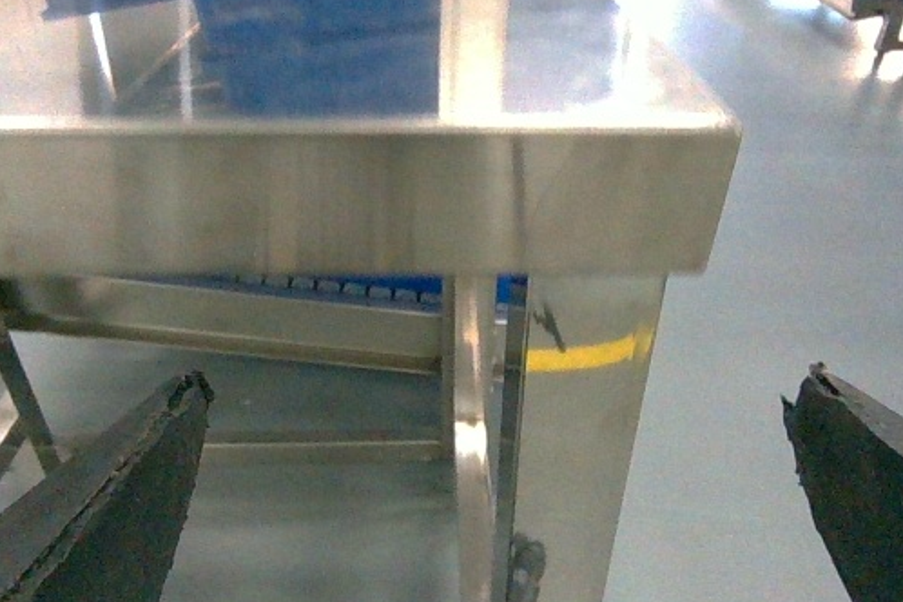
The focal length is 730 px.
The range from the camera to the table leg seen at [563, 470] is 236 mm.
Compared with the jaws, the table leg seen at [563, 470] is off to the right.
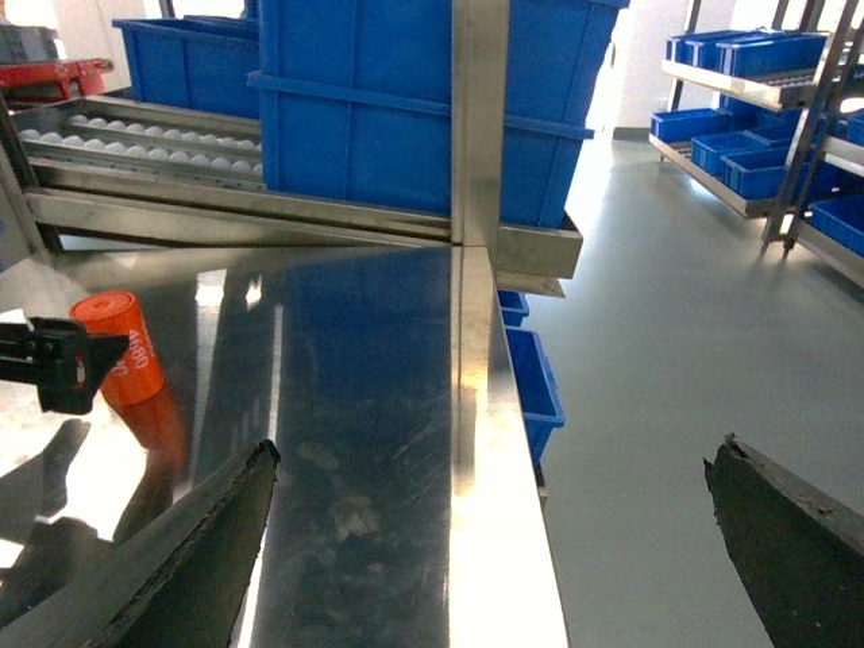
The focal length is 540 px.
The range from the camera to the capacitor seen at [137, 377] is 440 mm.
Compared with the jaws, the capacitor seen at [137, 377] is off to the left.
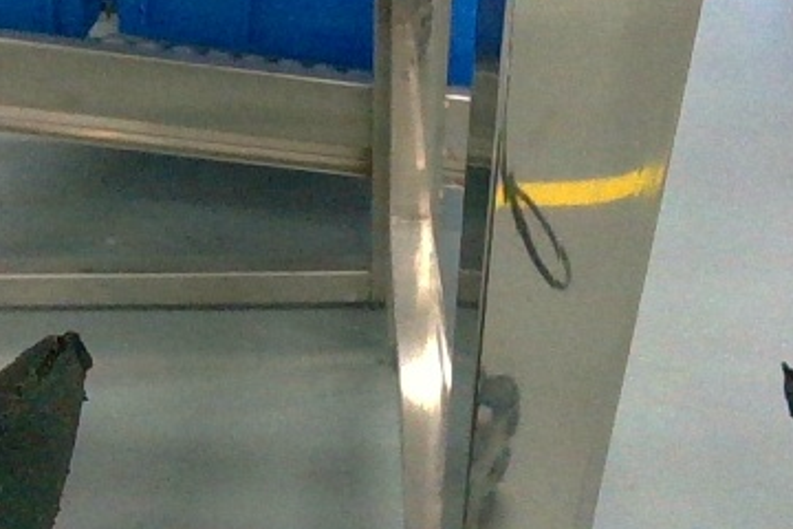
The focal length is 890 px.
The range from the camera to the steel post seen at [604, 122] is 184 mm.
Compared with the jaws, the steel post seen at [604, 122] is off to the right.
